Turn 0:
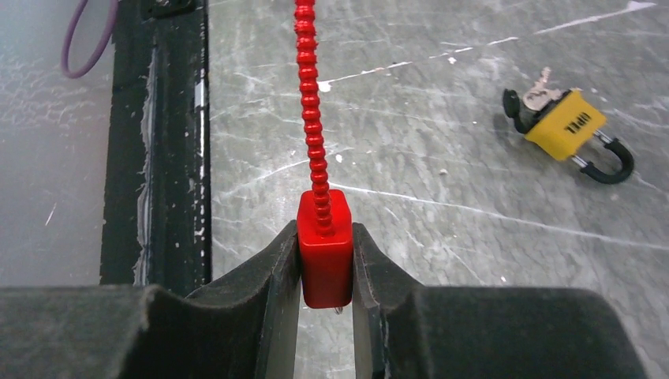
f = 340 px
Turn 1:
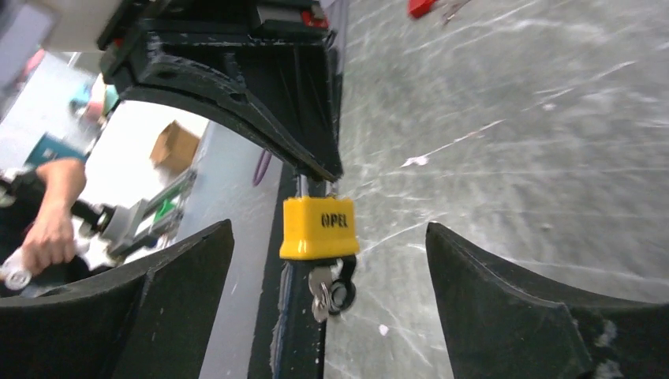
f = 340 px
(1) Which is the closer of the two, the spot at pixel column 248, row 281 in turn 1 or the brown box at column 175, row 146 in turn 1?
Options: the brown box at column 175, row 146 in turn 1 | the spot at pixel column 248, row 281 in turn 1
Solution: the spot at pixel column 248, row 281 in turn 1
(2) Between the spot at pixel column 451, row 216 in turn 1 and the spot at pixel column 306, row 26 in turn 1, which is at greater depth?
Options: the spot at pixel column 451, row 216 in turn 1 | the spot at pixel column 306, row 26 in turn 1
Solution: the spot at pixel column 451, row 216 in turn 1
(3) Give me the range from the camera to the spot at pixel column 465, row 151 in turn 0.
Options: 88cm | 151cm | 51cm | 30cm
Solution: 30cm
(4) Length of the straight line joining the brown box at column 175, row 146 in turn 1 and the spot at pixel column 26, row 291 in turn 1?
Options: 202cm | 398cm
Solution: 202cm
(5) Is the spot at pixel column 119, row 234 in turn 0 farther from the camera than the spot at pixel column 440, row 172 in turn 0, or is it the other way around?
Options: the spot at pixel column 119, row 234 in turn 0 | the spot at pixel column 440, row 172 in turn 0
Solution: the spot at pixel column 119, row 234 in turn 0
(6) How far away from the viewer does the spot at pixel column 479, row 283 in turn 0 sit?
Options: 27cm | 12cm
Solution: 27cm
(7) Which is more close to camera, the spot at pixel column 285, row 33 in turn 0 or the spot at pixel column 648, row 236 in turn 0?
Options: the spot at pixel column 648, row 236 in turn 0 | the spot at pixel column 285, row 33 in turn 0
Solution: the spot at pixel column 648, row 236 in turn 0
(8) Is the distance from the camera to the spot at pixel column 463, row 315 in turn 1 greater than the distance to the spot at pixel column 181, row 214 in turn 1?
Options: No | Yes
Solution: No
